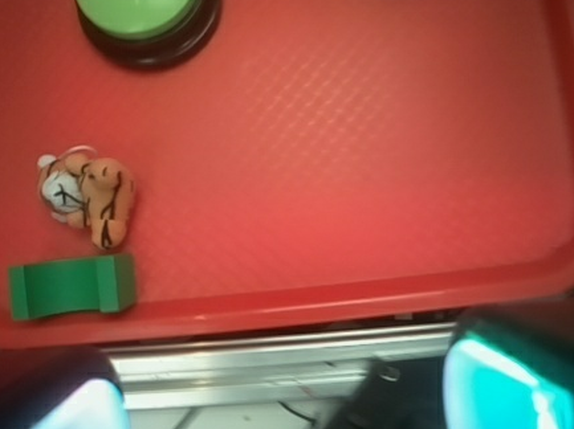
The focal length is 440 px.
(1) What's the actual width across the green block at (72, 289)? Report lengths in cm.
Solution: Approximately 3.0 centimeters.
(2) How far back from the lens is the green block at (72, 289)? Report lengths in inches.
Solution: 9.3 inches or so.
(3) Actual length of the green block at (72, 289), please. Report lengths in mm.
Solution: Somewhere around 65 millimeters.
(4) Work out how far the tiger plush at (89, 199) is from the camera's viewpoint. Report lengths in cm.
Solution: Approximately 23.1 centimeters.
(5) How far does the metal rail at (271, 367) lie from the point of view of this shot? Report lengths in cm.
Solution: I'd say 25.0 centimeters.
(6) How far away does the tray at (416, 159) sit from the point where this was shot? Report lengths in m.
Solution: Maybe 0.262 meters.
